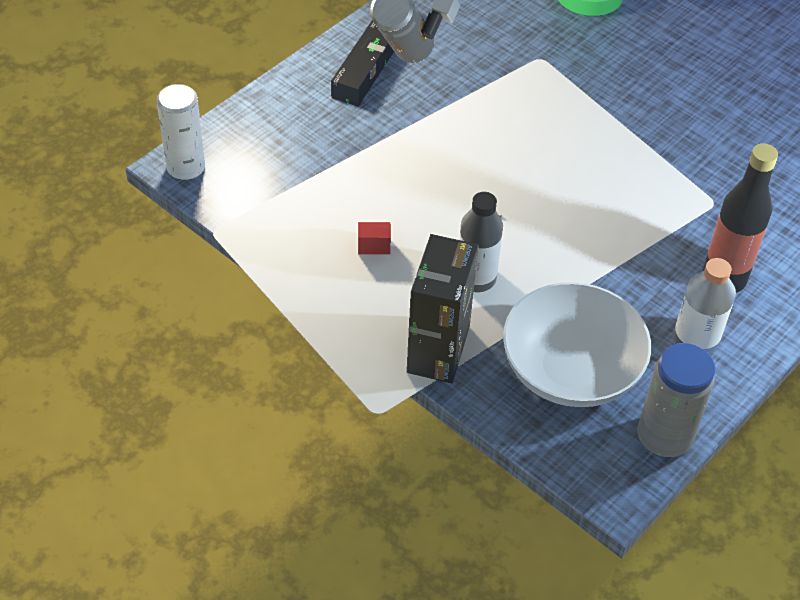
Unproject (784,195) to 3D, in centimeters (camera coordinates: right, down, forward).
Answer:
(53.1, -14.4, 193.5)

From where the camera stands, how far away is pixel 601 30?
213.9cm

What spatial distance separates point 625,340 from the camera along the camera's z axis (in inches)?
68.67

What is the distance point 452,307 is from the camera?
1606mm

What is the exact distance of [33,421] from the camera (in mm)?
2727

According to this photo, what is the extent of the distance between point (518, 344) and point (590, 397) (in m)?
0.111

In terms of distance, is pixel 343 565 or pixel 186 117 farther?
pixel 343 565

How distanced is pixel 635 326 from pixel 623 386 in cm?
8.3

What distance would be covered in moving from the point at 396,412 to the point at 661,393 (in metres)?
1.228

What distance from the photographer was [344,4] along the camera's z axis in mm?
3524

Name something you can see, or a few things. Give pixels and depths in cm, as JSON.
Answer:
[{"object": "can", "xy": [402, 28], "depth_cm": 167.5}]

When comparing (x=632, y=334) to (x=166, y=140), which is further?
(x=166, y=140)

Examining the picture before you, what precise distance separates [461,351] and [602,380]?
17.7cm

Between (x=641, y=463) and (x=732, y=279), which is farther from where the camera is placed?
(x=732, y=279)

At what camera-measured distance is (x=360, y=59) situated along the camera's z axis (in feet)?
6.665

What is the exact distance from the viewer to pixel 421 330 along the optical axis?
5.430ft

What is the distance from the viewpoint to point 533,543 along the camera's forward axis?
259.0 cm

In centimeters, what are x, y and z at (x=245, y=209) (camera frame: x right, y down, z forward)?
(-20.9, -12.2, 189.2)
